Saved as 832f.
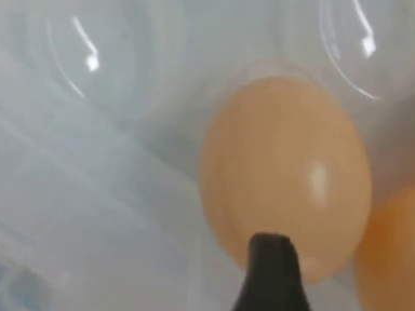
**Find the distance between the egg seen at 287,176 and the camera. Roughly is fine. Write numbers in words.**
Fifteen centimetres

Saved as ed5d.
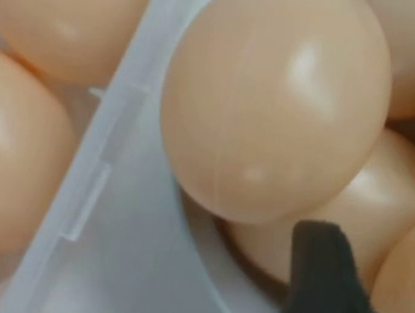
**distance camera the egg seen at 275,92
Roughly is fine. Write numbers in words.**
Thirteen centimetres

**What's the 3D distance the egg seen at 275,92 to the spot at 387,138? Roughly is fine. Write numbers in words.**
Five centimetres

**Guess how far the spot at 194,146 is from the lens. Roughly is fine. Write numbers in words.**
Fourteen centimetres

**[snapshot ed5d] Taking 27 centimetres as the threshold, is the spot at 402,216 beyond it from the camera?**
Nope

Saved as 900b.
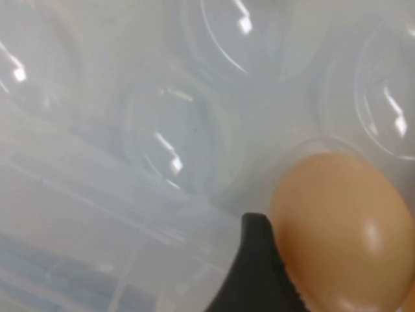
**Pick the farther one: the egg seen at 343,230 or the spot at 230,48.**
The spot at 230,48

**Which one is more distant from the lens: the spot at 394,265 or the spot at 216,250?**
The spot at 216,250

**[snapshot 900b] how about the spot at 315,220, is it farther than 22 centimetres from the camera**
Nope

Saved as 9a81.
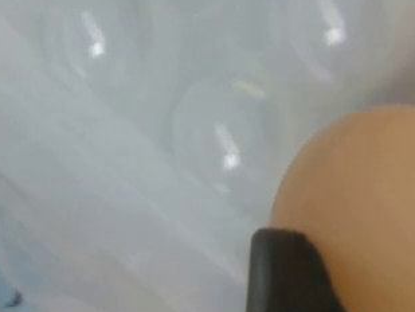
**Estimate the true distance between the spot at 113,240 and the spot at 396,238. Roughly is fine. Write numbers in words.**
Nineteen centimetres

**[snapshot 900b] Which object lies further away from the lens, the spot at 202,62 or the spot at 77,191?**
The spot at 77,191

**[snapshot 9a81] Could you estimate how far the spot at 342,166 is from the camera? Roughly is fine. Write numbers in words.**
Twelve centimetres

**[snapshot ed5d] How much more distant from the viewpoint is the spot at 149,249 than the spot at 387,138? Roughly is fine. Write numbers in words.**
Four centimetres

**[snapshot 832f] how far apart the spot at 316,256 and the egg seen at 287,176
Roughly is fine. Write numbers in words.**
Two centimetres

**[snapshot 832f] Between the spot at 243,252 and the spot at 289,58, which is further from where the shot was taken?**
The spot at 289,58

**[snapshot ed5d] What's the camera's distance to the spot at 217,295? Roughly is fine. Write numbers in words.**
Seventeen centimetres

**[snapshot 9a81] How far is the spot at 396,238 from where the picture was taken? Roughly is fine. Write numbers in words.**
Twelve centimetres

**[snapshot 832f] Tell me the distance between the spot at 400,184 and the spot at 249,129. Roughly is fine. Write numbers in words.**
Six centimetres

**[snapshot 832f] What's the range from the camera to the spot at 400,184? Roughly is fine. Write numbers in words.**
Twenty centimetres

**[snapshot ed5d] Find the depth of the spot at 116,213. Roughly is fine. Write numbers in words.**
Twenty-two centimetres

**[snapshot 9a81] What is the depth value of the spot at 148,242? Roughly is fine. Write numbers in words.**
Twenty-nine centimetres

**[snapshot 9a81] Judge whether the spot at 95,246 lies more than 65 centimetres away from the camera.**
Nope

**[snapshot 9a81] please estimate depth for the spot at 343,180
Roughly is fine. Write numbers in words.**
Twelve centimetres

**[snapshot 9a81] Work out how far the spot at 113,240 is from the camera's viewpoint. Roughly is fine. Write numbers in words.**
Twenty-nine centimetres

